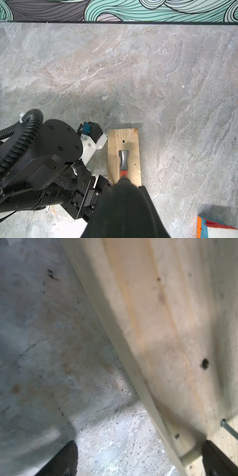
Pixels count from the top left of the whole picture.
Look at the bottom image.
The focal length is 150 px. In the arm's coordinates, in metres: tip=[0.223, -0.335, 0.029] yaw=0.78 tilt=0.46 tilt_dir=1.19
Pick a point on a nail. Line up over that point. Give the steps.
Nail: at (231, 431)
Where the gripper would land: (127, 424)
Gap right in the image ≈ 0.057 m
Gap up in the image ≈ 0.007 m (measured parallel to the ground, though from here the point appears below the landing spot)
Image right, in the arm's axes = (cos(yaw), sin(yaw)) = (cos(0.78), sin(0.78)) = (0.711, 0.703)
Image up, in the arm's axes = (-sin(yaw), cos(yaw)) = (-0.703, 0.711)
Move = gap right × image right + gap up × image up = 0.057 × (0.711, 0.703) + 0.007 × (-0.703, 0.711) = (0.036, 0.045) m
Goal = tip + move = (0.223, -0.335) + (0.036, 0.045) = (0.259, -0.290) m
Distance to move = √(0.036² + 0.045²) = 0.058 m
Lined up before moving (within 0.02 m)? 0.058 ≥ 0.02, so no
